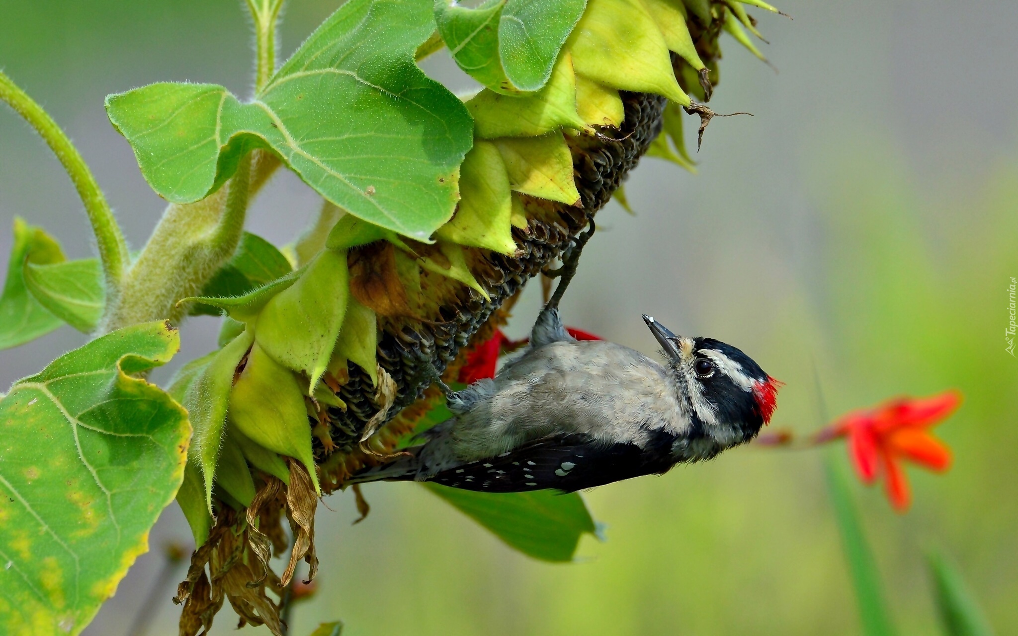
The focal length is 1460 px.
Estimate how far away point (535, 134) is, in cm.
30.2
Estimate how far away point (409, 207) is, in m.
0.28
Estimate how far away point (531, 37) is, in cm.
29.1
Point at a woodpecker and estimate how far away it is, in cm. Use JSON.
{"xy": [588, 410], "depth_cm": 46.5}
